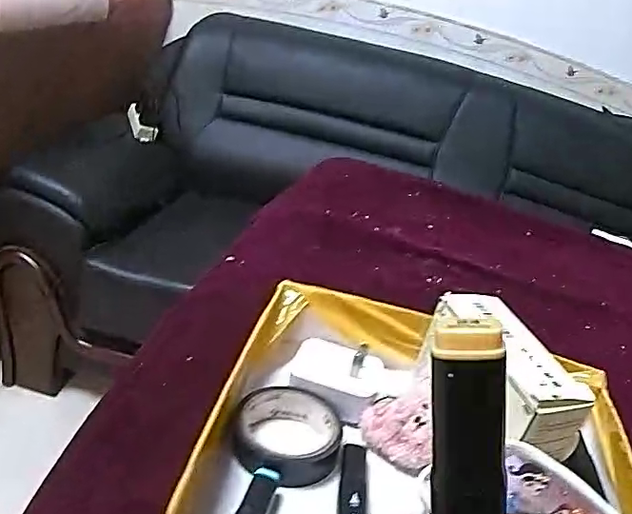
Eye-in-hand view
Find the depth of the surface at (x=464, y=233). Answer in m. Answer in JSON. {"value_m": 0.641}
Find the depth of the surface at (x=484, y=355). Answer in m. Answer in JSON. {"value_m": 0.093}
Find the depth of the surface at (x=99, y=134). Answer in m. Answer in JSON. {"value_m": 1.440}
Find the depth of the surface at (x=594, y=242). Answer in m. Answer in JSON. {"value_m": 0.738}
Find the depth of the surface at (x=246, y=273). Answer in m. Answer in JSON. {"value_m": 0.453}
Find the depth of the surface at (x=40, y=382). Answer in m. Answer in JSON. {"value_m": 1.341}
